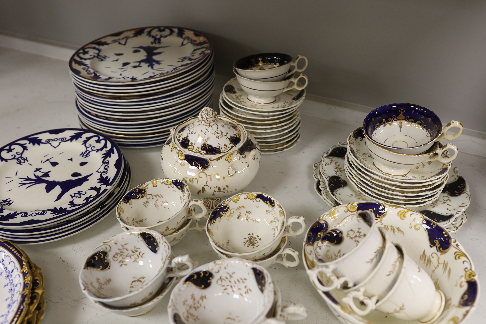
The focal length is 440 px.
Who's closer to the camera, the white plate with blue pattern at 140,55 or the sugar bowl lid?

The sugar bowl lid

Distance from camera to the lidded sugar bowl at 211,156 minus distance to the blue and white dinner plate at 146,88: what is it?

Approx. -0.106 metres

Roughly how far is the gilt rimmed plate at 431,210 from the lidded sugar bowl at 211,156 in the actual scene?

Approx. 0.308 metres

